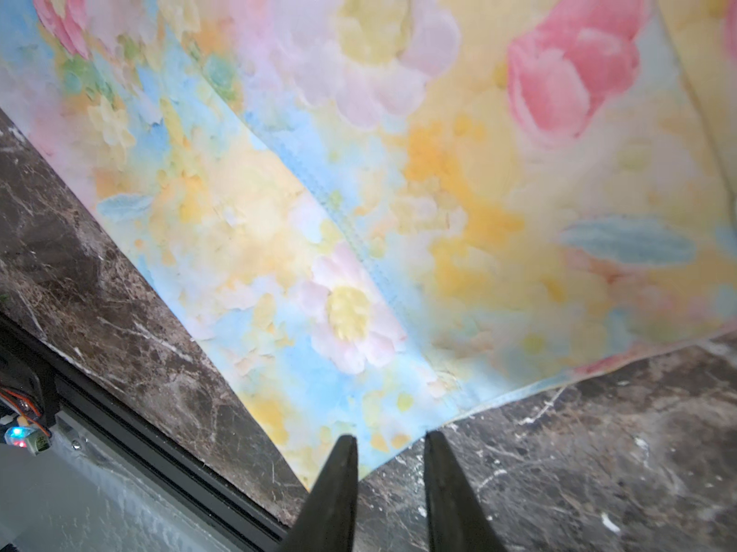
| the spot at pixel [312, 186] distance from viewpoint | 12 centimetres. |
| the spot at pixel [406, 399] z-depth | 14 centimetres. |
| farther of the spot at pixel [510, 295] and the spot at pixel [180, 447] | The spot at pixel [180, 447]. |
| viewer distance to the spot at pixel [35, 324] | 26 centimetres. |
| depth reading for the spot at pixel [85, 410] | 27 centimetres. |
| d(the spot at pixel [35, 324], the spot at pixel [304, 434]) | 24 centimetres. |
